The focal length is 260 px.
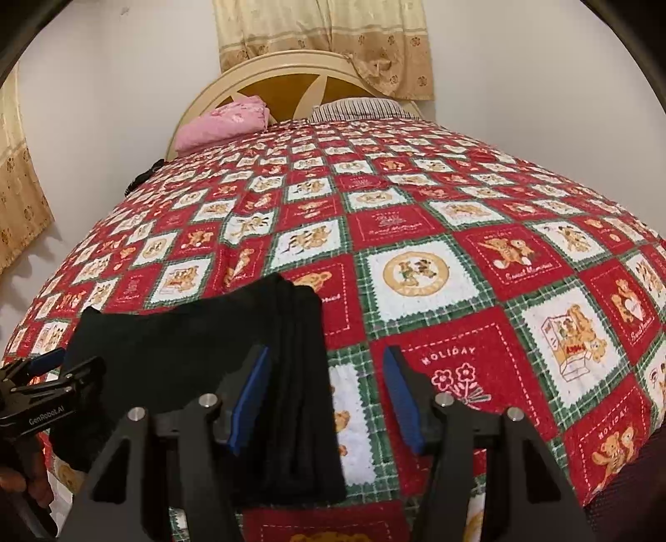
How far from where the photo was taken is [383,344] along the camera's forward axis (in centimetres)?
14.9

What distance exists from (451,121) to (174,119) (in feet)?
6.733

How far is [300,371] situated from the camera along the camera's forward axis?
0.140 metres

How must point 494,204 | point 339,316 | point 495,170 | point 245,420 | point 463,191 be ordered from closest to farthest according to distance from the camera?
1. point 245,420
2. point 339,316
3. point 494,204
4. point 463,191
5. point 495,170

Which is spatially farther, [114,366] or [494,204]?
[494,204]

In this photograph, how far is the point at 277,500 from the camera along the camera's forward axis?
0.294ft

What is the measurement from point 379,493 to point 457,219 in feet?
0.818

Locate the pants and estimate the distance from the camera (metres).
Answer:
(187, 354), 0.152 metres

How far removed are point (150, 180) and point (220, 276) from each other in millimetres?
1033

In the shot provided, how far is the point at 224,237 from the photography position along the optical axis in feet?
1.100

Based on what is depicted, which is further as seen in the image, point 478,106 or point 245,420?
point 478,106

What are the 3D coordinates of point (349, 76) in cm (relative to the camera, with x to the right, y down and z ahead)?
(15.1, -137.3, 126.9)

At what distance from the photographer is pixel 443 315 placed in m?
0.151

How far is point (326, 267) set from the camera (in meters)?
0.220

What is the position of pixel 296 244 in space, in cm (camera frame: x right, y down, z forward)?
(-3.2, -4.3, 27.2)

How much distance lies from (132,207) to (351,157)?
715 mm

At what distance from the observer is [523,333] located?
0.403 ft

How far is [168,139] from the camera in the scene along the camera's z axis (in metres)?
1.431
